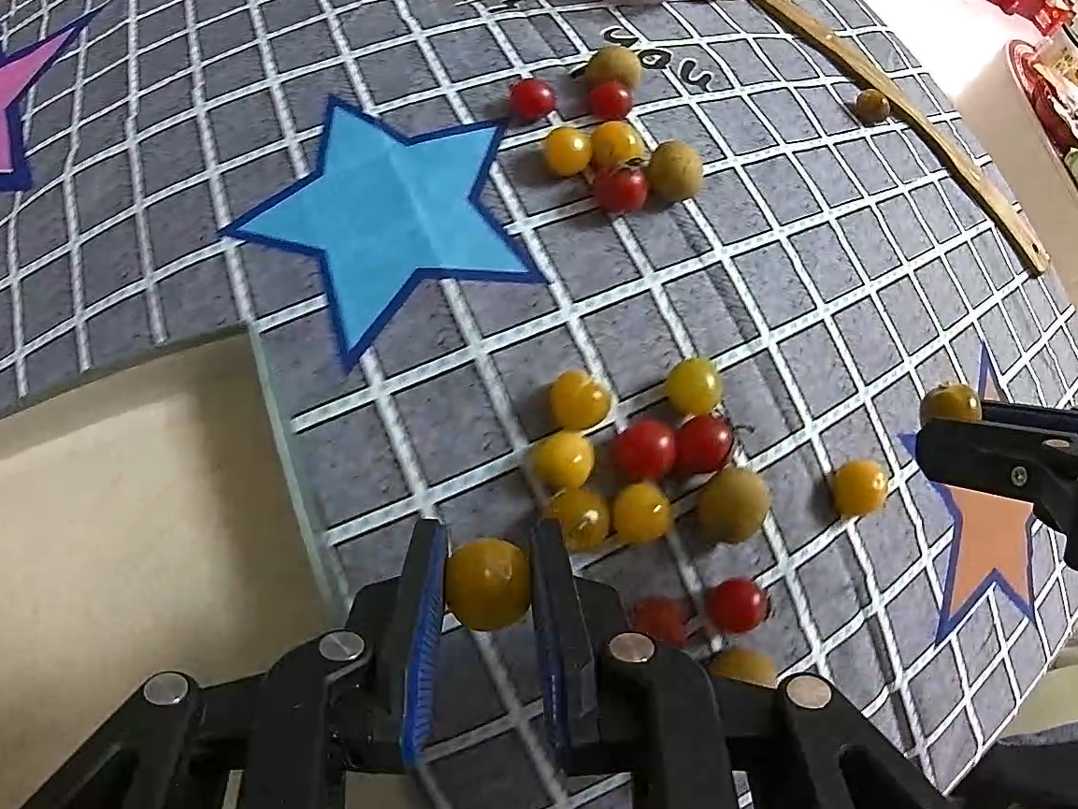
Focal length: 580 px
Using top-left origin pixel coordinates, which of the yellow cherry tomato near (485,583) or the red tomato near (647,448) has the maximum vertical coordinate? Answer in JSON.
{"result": "the yellow cherry tomato"}
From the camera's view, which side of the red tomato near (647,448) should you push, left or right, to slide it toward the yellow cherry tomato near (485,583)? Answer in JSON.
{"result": "right"}
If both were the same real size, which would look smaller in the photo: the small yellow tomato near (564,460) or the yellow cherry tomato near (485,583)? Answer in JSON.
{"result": "the small yellow tomato"}
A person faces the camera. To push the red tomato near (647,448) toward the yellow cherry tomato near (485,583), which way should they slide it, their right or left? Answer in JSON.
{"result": "right"}
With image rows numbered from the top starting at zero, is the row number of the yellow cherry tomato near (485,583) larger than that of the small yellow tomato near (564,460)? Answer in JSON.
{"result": "yes"}
